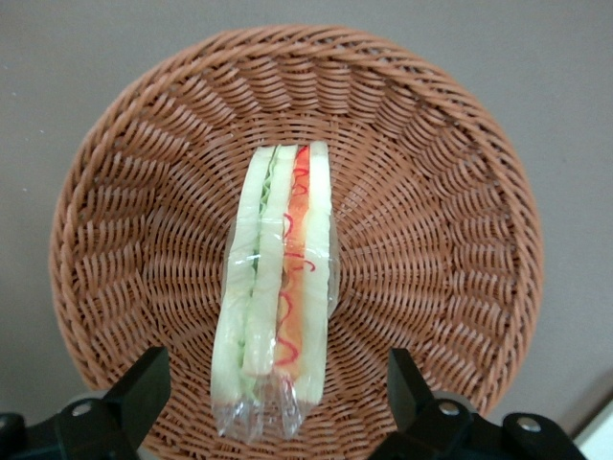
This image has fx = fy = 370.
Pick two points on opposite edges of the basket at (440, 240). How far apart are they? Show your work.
Real span ≈ 28.6 cm
Edges: (51, 242), (541, 242)
Span in pixels = 541 - 51 = 490 px
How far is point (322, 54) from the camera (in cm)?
19.6
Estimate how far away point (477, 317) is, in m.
0.244
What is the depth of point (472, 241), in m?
0.245
